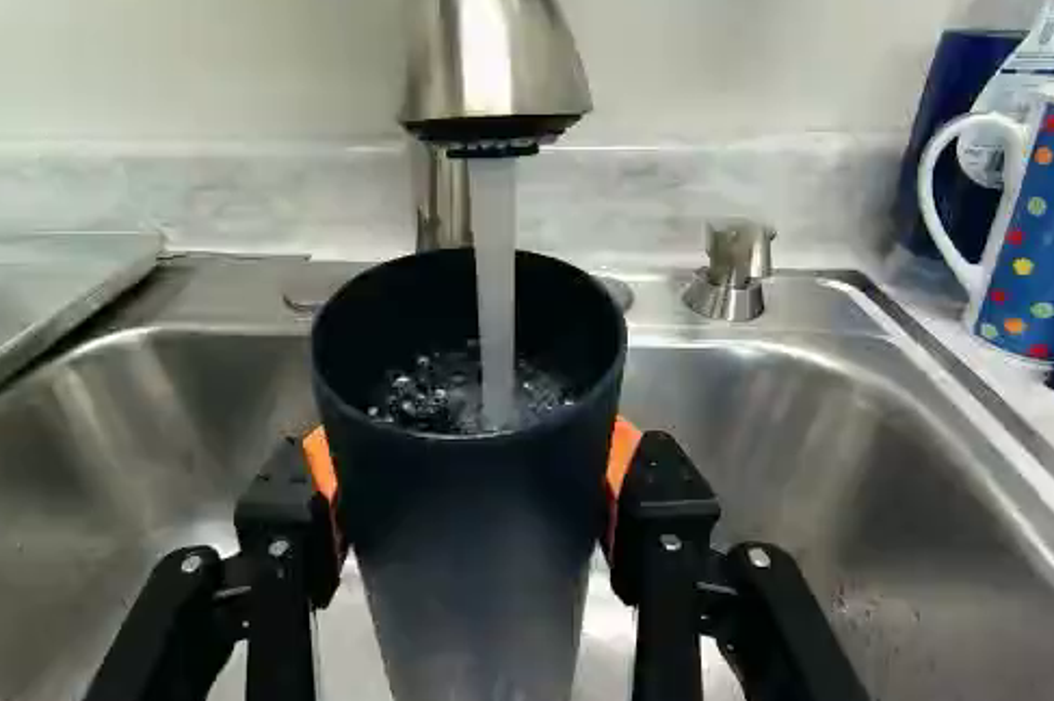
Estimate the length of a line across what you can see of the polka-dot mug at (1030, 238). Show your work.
Physical span: about 13.5 cm
Opposite edges: (1030, 124), (1030, 360)
Apparent span = 360 - 124 = 236 px
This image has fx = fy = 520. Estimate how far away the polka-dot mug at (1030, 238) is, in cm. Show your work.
Depth = focal length * physical span / apparent span = 520 * 13.5 / 236 = 29.7 cm
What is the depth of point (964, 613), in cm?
23.1
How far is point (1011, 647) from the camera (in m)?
0.206
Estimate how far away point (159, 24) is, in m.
0.410
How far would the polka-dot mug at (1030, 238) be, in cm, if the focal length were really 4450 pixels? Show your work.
Depth = focal length * physical span / apparent span = 4450 * 13.5 / 236 = 254.6 cm
